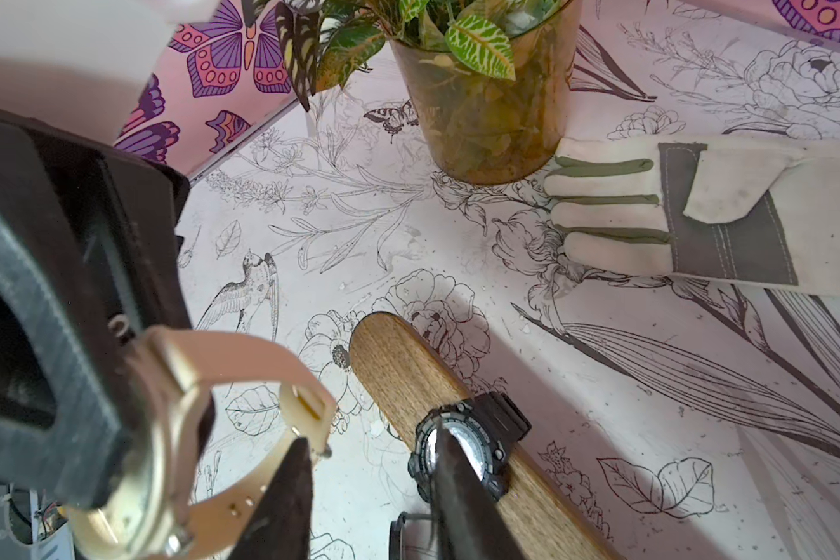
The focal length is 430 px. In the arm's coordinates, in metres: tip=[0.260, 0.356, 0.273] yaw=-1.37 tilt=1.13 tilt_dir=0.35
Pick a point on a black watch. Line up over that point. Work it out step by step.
Black watch: pixel (485, 421)
Spot straight below the gripper: (488, 532)
Gap right in the picture ≈ 0.015 m
Gap up in the picture ≈ 0.042 m
Picture right, in the arm's axes = (cos(yaw), sin(yaw)) = (cos(-1.37), sin(-1.37)) = (0.199, -0.980)
Picture up, in the arm's axes = (-sin(yaw), cos(yaw)) = (0.980, 0.199)
Move = gap right × picture right + gap up × picture up = 0.015 × (0.199, -0.980) + 0.042 × (0.980, 0.199) = (0.044, -0.006) m
Goal = tip + move = (0.260, 0.356) + (0.044, -0.006) = (0.304, 0.350) m
Distance to move = √(0.044² + (-0.006)²) = 0.044 m
Already lined up (within 0.02 m)? 0.044 ≥ 0.02, so no
